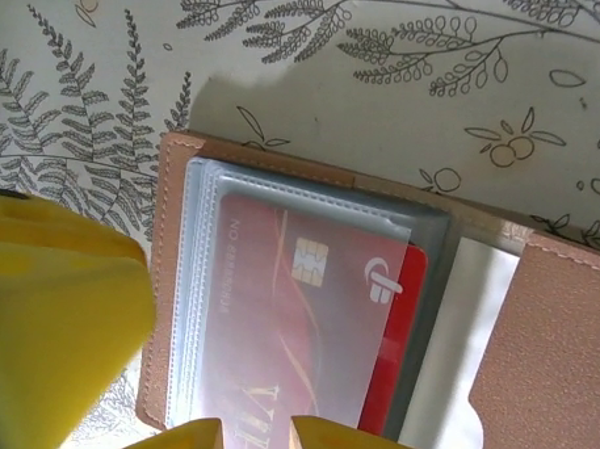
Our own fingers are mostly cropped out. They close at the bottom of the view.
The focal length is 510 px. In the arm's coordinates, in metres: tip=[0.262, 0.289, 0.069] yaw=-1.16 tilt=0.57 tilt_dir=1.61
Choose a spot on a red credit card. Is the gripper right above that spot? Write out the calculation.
Red credit card: at (303, 289)
Spot straight below the gripper: (340, 353)
Gap right in the picture: about -0.011 m
Gap up in the picture: about 0.016 m
Picture right, in the arm's axes = (cos(yaw), sin(yaw)) = (cos(-1.16), sin(-1.16)) = (0.399, -0.917)
Picture up, in the arm's axes = (-sin(yaw), cos(yaw)) = (0.917, 0.399)
Move = gap right * picture right + gap up * picture up = -0.011 * (0.399, -0.917) + 0.016 * (0.917, 0.399) = (0.010, 0.016) m
Goal = tip + move = (0.262, 0.289) + (0.010, 0.016) = (0.272, 0.305) m
Distance to move = sqrt(0.010^2 + 0.016^2) = 0.019 m
Lined up (within 0.02 m)? 0.019 < 0.02, so yes
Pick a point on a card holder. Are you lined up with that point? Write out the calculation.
Card holder: at (569, 387)
Spot straight below the gripper: (340, 353)
Gap right in the picture: about 0.049 m
Gap up in the picture: about 0.003 m
Picture right, in the arm's axes = (cos(yaw), sin(yaw)) = (cos(-1.16), sin(-1.16)) = (0.399, -0.917)
Picture up, in the arm's axes = (-sin(yaw), cos(yaw)) = (0.917, 0.399)
Move = gap right * picture right + gap up * picture up = 0.049 * (0.399, -0.917) + 0.003 * (0.917, 0.399) = (0.022, -0.044) m
Goal = tip + move = (0.262, 0.289) + (0.022, -0.044) = (0.284, 0.245) m
Distance to move = sqrt(0.022^2 + (-0.044)^2) = 0.049 m
Lined up (within 0.02 m)? 0.049 >= 0.02, so no
